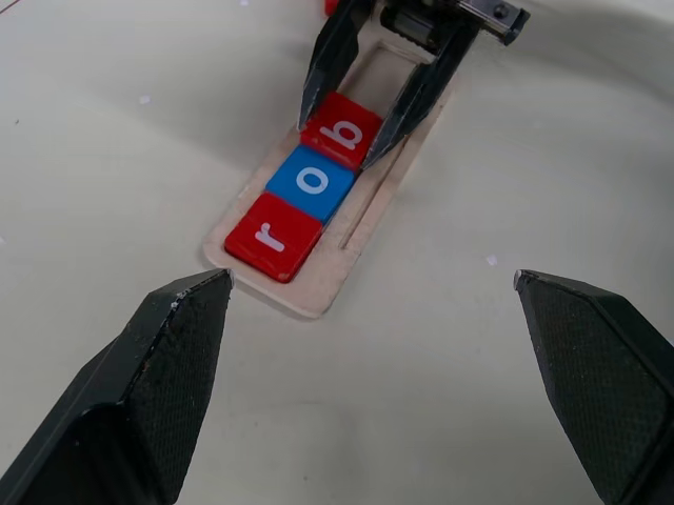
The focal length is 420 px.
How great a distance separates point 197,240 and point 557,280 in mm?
140

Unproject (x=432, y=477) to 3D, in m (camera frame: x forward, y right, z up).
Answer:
(0.147, 0.034, -0.079)

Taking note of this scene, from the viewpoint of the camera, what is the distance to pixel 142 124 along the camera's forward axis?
200 mm

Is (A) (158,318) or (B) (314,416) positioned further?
(B) (314,416)

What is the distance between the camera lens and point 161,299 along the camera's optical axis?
75 millimetres

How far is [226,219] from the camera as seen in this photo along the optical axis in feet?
0.590

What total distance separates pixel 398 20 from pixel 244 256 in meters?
0.135

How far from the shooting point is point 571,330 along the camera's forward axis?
0.079m

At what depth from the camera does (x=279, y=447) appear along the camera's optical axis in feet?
0.483

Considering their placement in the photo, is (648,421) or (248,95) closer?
(648,421)

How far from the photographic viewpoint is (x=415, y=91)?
182 millimetres

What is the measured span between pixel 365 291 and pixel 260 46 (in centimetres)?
15.1

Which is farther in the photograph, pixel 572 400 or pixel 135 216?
pixel 135 216

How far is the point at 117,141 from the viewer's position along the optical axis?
19.4 cm

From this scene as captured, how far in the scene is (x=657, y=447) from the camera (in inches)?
2.38

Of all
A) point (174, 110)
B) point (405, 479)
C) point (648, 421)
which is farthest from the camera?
point (174, 110)

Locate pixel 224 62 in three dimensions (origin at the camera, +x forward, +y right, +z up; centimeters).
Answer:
(22.1, -6.0, 10.3)

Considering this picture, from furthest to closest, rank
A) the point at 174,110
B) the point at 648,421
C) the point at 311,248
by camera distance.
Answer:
the point at 174,110 → the point at 311,248 → the point at 648,421

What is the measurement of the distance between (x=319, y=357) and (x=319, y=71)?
0.415 ft

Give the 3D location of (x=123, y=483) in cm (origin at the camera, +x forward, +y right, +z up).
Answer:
(6.0, -3.1, -3.3)

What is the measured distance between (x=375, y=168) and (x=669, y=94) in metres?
0.203

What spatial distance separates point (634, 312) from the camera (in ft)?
0.235

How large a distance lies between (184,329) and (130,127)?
161 millimetres
